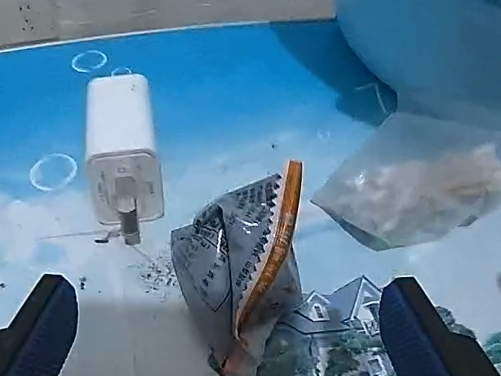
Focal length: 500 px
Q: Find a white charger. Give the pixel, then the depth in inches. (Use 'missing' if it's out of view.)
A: (119, 151), 6 in
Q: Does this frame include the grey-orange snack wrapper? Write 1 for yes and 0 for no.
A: 1
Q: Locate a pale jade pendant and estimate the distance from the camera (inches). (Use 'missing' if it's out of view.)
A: missing
